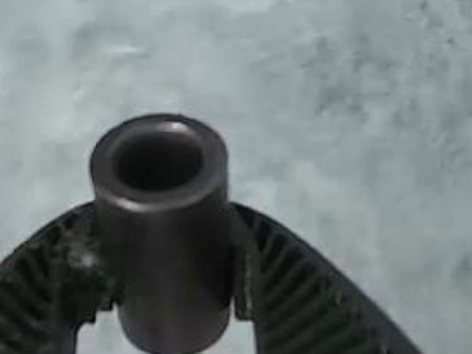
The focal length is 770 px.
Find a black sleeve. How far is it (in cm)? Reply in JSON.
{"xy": [163, 224], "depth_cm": 10.4}
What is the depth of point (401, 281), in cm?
17.9
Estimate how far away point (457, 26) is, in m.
0.178
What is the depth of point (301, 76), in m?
0.178
